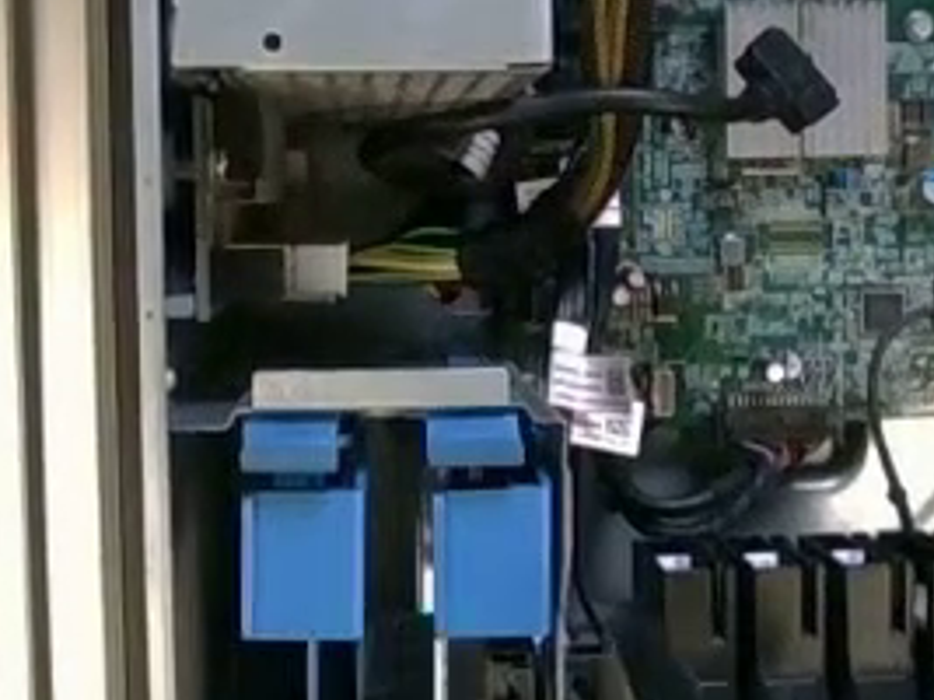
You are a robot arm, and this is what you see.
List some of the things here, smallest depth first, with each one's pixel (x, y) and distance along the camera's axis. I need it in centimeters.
1. blue plastic drive latch: [302, 498]; 24.1 cm
2. blue plastic drive latch: [491, 509]; 24.2 cm
3. black cable connector: [781, 78]; 31.4 cm

